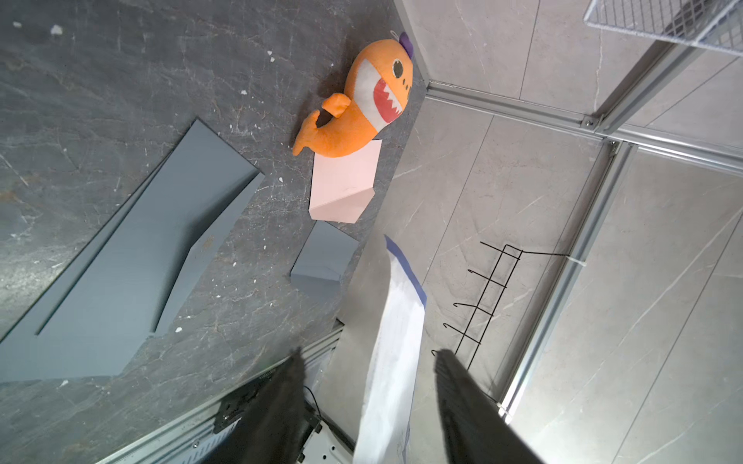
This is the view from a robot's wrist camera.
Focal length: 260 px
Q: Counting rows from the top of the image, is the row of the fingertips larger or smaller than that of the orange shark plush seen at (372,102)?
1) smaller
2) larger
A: 2) larger
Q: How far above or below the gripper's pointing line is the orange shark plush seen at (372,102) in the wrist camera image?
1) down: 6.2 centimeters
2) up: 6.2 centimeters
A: 2) up: 6.2 centimeters
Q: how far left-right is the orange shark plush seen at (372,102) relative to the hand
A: Right: 0.4 centimeters.
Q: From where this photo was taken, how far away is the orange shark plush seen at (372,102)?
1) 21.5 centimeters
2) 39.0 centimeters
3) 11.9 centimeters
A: 2) 39.0 centimeters
